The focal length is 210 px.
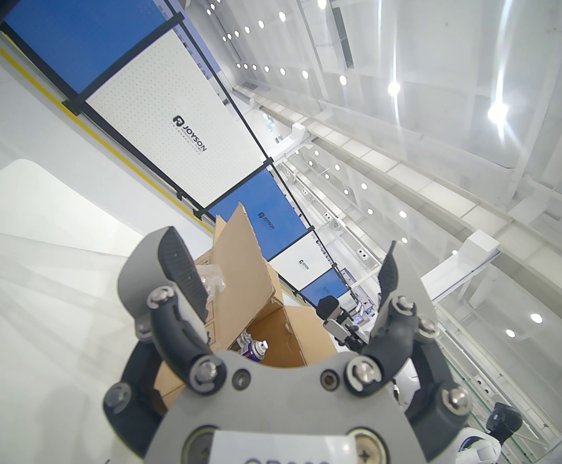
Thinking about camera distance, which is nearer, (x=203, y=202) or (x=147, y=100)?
(x=147, y=100)

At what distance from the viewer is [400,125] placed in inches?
232.01

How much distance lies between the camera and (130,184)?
68.71 inches

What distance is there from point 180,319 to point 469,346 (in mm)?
9674

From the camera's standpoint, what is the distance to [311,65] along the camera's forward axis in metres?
6.80

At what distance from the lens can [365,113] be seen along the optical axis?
658.6 centimetres

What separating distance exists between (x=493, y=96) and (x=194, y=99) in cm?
550.6

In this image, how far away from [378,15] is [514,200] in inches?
211.77

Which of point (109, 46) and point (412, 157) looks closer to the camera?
point (109, 46)

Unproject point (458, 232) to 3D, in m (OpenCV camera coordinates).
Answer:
(4.794, -0.004, 5.668)

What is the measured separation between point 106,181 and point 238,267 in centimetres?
175.3

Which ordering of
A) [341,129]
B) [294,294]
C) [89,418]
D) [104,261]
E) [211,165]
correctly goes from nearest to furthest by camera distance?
1. [89,418]
2. [104,261]
3. [211,165]
4. [294,294]
5. [341,129]

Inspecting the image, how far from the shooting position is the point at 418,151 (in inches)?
235.08

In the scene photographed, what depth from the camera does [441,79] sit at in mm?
4333

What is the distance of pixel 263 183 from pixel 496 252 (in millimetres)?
5896

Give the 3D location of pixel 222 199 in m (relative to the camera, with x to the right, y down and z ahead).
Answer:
(-0.804, -0.417, 2.657)

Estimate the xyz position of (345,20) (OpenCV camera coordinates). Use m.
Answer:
(1.523, -5.436, 5.028)

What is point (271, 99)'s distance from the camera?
9.01 m

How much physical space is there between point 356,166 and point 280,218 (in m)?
5.63

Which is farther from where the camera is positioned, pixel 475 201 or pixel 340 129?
pixel 340 129

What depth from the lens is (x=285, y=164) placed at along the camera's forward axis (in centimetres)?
906.3

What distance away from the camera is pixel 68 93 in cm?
152.5

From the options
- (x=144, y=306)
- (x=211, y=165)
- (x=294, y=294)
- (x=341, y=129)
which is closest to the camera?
(x=144, y=306)
